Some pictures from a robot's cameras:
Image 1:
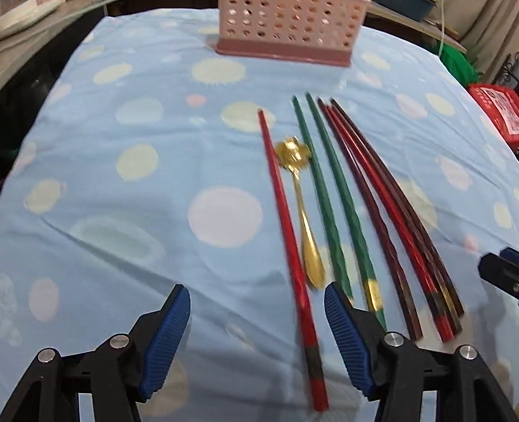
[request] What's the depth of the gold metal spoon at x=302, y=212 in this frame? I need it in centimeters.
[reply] 18.5 centimeters.
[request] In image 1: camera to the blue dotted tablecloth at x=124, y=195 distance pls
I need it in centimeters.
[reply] 17.8 centimeters.
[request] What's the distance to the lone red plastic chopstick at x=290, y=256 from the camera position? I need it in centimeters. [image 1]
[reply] 16.6 centimeters.
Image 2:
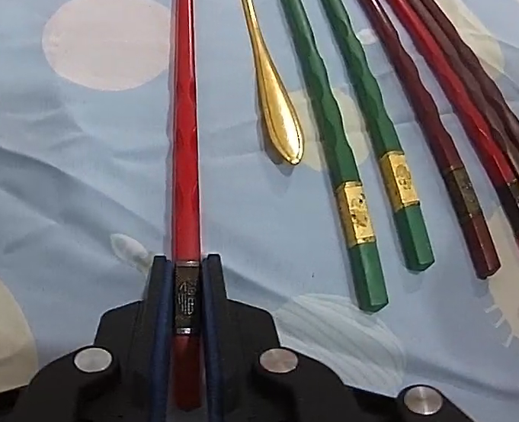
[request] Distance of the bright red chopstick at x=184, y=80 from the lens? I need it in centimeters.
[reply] 14.7 centimeters.
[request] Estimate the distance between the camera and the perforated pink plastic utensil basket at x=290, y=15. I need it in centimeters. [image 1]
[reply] 25.8 centimeters.
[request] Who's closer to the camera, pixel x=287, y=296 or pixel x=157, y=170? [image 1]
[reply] Pixel x=287, y=296.
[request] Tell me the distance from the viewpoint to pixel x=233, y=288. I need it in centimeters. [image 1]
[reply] 15.2 centimeters.
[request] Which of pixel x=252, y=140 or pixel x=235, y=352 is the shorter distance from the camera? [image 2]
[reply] Pixel x=235, y=352.
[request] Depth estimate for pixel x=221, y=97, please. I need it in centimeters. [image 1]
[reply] 24.8 centimeters.
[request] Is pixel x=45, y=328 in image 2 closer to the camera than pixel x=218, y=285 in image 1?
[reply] Yes.
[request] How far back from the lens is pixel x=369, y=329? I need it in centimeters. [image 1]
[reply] 8.0 centimeters.
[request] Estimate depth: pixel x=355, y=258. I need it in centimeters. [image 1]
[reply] 17.1 centimeters.
